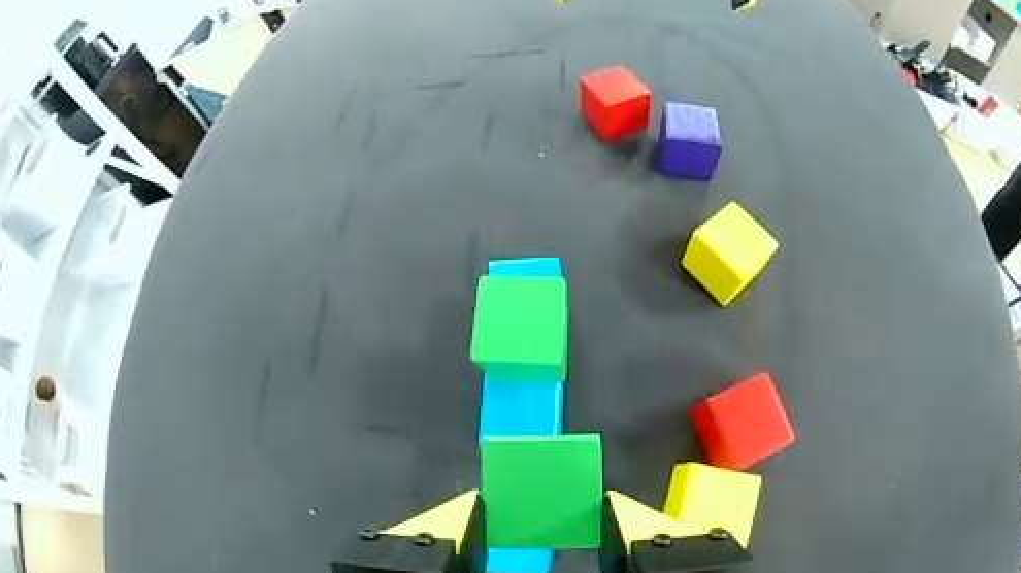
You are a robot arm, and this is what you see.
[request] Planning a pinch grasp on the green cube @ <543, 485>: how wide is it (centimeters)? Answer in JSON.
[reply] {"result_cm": 3.3}
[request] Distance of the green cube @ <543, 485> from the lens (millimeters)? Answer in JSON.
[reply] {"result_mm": 109}
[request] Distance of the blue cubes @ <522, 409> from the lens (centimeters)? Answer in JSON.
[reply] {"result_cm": 16.1}
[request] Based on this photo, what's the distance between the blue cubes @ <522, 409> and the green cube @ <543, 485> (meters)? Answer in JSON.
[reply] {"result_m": 0.054}
